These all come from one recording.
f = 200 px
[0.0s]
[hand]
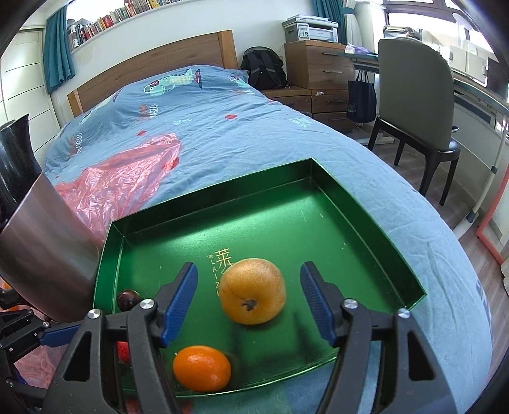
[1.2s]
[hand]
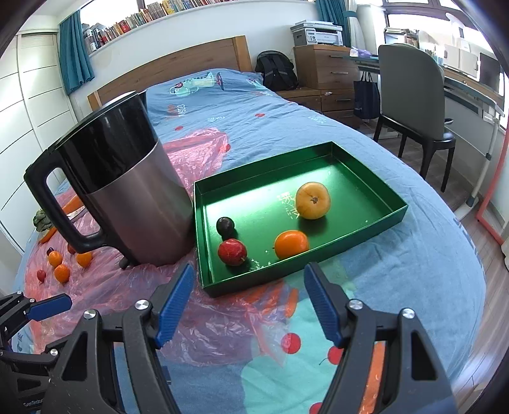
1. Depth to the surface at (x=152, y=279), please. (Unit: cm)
23.9 cm.
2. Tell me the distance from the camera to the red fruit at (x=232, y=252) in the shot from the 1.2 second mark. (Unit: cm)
23.4 cm.
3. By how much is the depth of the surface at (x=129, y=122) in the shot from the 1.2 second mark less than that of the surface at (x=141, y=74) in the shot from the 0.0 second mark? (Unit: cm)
95.1 cm.
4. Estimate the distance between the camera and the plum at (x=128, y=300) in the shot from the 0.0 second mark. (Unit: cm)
15.2 cm.
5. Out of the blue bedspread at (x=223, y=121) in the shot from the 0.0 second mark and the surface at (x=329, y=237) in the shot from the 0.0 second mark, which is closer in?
The surface at (x=329, y=237) in the shot from the 0.0 second mark.
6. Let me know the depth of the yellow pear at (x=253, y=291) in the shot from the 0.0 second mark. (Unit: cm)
12.3 cm.
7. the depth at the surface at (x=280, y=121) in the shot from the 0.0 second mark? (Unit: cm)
48.2 cm.
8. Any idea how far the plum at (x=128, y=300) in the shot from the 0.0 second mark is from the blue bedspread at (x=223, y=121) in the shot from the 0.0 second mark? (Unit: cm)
54.0 cm.
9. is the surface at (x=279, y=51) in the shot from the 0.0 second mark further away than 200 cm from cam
No.
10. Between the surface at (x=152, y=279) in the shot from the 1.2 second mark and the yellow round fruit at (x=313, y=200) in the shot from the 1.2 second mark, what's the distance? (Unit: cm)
24.7 cm.
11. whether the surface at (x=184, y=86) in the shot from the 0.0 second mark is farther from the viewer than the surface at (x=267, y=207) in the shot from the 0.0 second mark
Yes.
